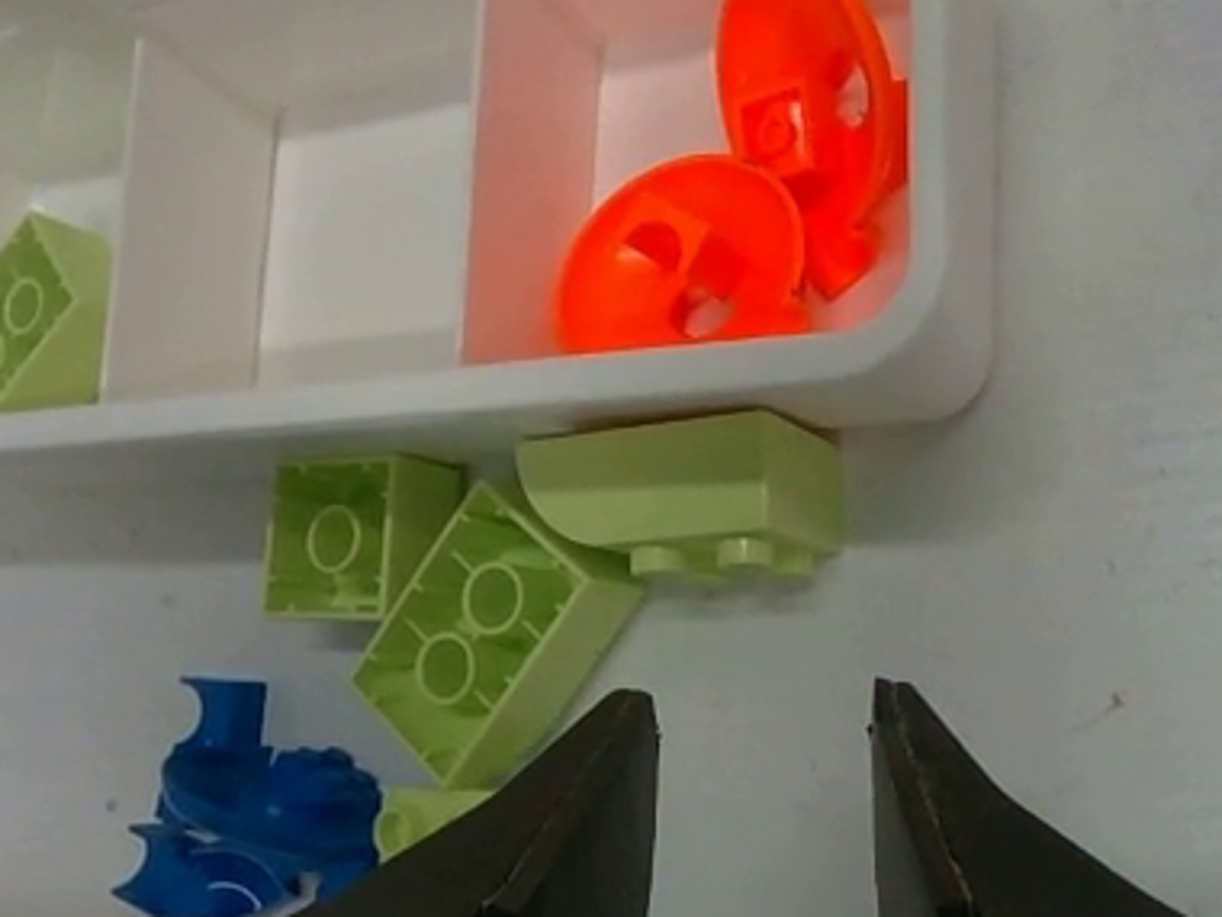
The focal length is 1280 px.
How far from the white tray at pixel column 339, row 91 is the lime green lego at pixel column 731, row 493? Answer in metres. 0.146 metres
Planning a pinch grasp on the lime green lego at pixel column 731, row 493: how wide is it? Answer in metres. 0.026 metres
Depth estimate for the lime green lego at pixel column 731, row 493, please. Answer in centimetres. 20.2 centimetres
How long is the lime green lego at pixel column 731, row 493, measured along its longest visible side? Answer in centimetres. 5.2 centimetres
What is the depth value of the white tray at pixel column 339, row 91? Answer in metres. 0.273 metres
